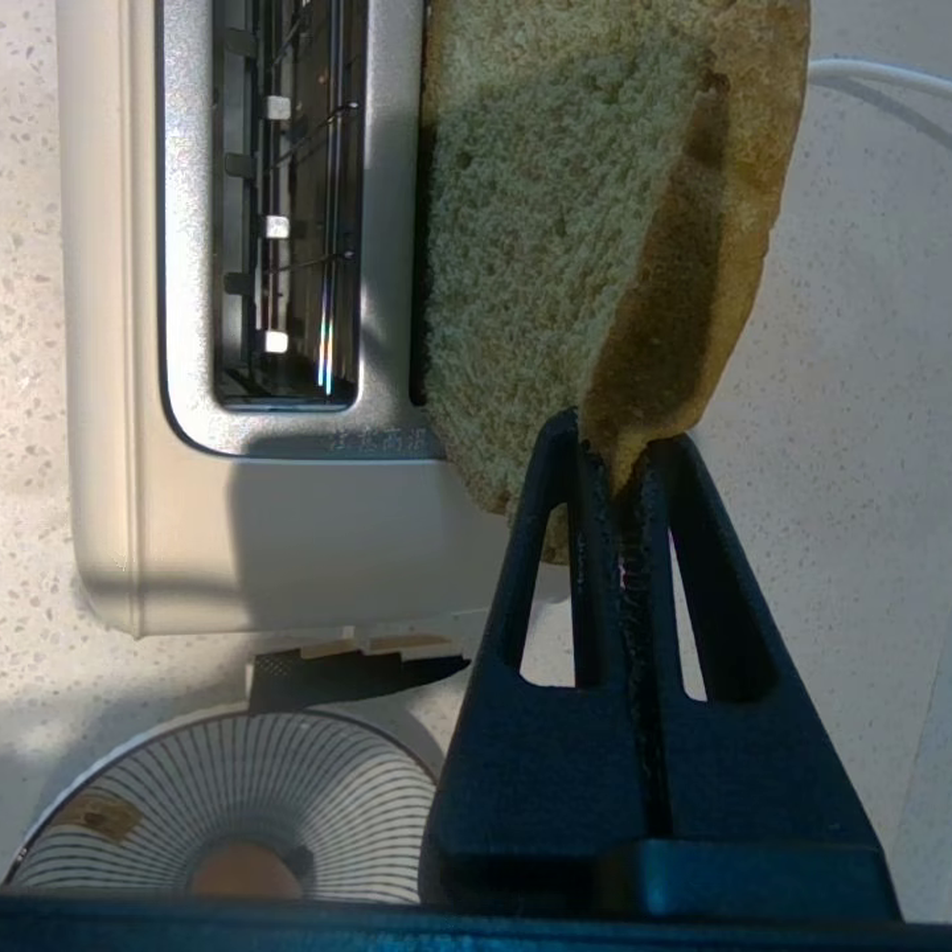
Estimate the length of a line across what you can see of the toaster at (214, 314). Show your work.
Physical size ≈ 6.7 cm
Opposite edges: (66, 319), (413, 309)
Size in pixels = √((413 − 66)² + (319 − 309)²) = 347 px
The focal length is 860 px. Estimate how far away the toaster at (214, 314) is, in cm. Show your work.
Depth = focal length × physical size ÷ size in pixels = 860 × 6.7 ÷ 347 = 16.6 cm
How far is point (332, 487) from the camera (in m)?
0.180
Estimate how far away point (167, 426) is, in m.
0.165
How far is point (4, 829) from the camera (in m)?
0.324
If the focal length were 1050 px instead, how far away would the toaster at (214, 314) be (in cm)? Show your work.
Depth = focal length × physical size ÷ size in pixels = 1050 × 6.7 ÷ 347 = 20.3 cm
